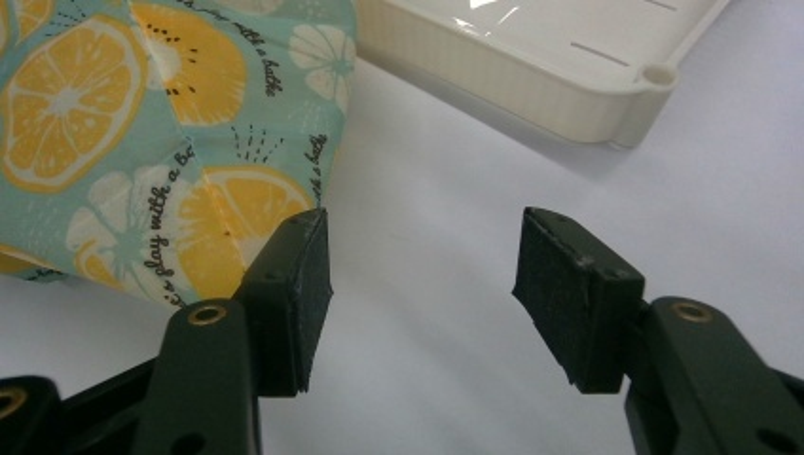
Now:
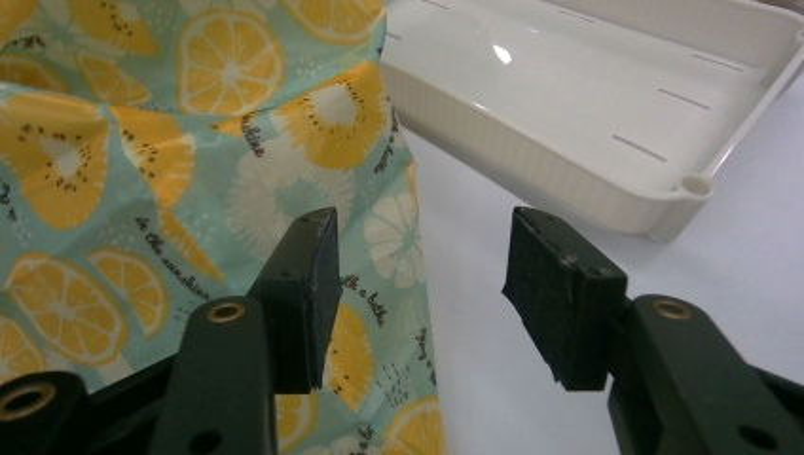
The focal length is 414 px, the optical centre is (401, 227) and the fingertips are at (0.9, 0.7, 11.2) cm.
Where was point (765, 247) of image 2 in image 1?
[734, 147]
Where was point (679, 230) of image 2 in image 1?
[644, 132]
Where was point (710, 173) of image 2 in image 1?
[673, 62]
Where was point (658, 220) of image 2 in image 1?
[620, 123]
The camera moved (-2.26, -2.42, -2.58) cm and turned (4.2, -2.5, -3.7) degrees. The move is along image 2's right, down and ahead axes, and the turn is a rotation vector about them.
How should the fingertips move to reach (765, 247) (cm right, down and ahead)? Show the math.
Same point in image 1: (734, 147)
Lens distortion: small
With the camera's turn undone = (734, 147) rotated by (-4.2, 2.5, 3.7) degrees = (765, 198)
Parallax in y = 198 - 247 = -49 px
Pixels from centre = 198 - 227 = -29 px
Depth = (focal length × move down - pixels from centre × move ahead) / parallax = (414 × (-2.42) - (-29) × (-2.58)) / (-49) = (-1001.88 - 74.82) / (-49) = -1076.7 / (-49) = 22.0 cm
Right of the camera ≈ 19.6 cm
Down from the camera ≈ 1.1 cm
From the fingertips = (right, down, depth) - fingertips = (19.6, 1.1, 22.0) - (0.9, 0.7, 11.2) = (18.7, 0.4, 10.8) cm
Between the fingers? no
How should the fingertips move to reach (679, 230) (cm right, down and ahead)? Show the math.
Same point in image 1: (644, 132)
Lens distortion: small
With the camera's turn undone = (644, 132) rotated by (-4.2, 2.5, 3.7) degrees = (670, 178)
Parallax in y = 178 - 230 = -52 px
Pixels from centre = 178 - 227 = -49 px
Depth = (focal length × move down - pixels from centre × move ahead) / parallax = (414 × (-2.42) - (-49) × (-2.58)) / (-52) = (-1001.88 - 126.42) / (-52) = -1128.3 / (-52) = 21.7 cm
Right of the camera ≈ 14.8 cm
Down from the camera ≈ 0.2 cm
From the fingertips = (right, down, depth) - fingertips = (14.8, 0.2, 21.7) - (0.9, 0.7, 11.2) = (13.9, -0.5, 10.5) cm
Between the fingers? no
